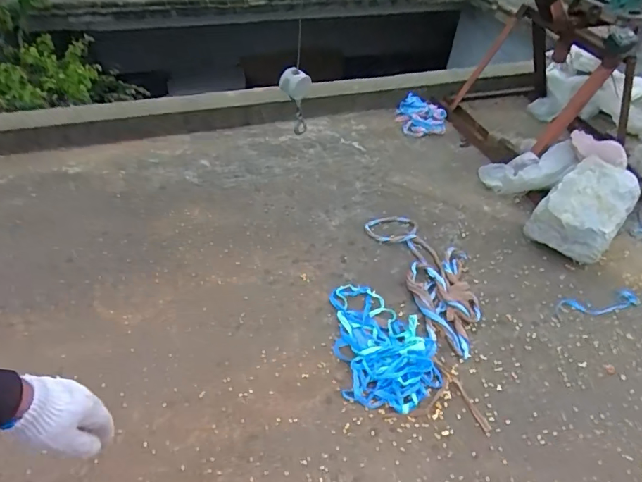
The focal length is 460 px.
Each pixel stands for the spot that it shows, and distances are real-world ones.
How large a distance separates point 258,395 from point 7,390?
39.91 inches

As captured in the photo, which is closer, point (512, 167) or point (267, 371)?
point (267, 371)

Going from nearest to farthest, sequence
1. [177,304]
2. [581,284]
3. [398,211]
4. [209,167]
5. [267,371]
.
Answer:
[267,371], [177,304], [581,284], [398,211], [209,167]

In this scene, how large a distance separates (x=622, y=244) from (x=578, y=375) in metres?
0.809

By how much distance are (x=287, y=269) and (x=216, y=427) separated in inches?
26.89

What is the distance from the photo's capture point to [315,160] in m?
2.480

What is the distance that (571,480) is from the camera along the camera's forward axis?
1.306 m

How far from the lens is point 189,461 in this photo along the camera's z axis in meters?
1.289

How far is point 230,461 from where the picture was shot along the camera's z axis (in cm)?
128.8

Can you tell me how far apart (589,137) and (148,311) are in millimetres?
2339

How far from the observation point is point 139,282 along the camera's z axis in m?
1.809

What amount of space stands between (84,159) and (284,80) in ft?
3.684

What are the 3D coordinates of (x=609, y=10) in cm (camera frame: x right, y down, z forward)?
(141.2, -112.6, 226.5)

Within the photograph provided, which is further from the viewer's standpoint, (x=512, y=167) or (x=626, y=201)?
(x=512, y=167)

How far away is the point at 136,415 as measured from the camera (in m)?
1.388

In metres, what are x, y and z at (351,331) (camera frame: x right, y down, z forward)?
(0.107, 0.317, 1.623)

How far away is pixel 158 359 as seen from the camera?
1530mm

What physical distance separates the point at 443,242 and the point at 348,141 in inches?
38.19

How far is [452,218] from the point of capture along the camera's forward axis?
86.46 inches

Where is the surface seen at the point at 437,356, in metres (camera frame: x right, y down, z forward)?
(0.396, 0.393, 1.574)

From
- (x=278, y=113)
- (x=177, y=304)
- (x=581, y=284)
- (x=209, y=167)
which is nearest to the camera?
(x=177, y=304)

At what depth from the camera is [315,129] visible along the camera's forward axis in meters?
2.764

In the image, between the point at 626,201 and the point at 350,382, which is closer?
the point at 350,382
